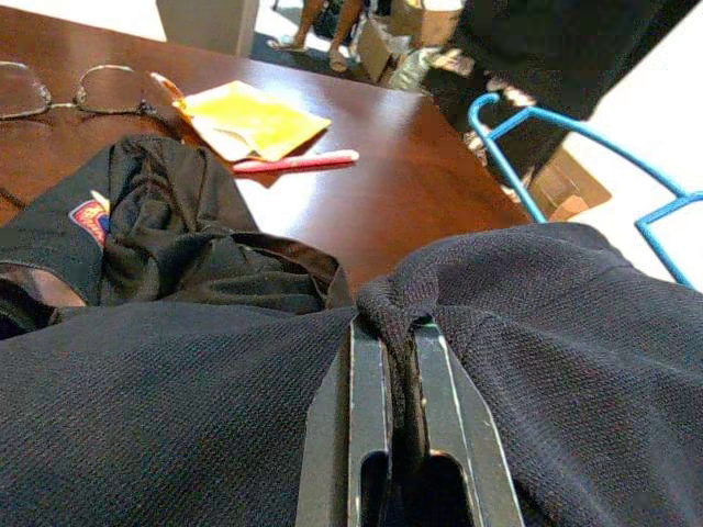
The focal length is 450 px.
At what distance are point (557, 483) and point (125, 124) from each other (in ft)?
1.323

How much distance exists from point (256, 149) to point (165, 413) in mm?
335

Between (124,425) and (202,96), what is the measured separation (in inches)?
16.16

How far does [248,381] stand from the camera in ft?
0.337

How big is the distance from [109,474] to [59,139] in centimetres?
31.8

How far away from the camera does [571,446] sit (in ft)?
0.314

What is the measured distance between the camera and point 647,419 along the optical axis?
4.17 inches

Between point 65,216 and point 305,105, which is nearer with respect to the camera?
point 65,216

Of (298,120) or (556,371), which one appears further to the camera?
(298,120)

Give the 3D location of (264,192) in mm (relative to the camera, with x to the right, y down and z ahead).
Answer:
(-75, -58, 378)

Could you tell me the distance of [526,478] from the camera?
0.255 feet

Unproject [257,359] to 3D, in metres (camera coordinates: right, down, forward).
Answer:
(-0.023, 0.024, 0.108)

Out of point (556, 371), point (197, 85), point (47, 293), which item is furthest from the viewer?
point (197, 85)

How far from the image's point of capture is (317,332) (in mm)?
113

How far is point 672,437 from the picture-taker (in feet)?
0.361

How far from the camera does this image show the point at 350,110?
0.566 meters

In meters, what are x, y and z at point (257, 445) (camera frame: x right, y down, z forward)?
(-0.020, 0.039, 0.095)

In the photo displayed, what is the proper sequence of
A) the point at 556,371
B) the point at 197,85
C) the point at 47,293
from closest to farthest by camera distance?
the point at 556,371 < the point at 47,293 < the point at 197,85

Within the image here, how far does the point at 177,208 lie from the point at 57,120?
5.95 inches

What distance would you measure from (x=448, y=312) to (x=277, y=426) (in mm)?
45

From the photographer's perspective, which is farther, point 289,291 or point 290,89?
point 290,89

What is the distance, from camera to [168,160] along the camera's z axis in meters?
0.313

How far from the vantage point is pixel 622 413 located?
103 millimetres
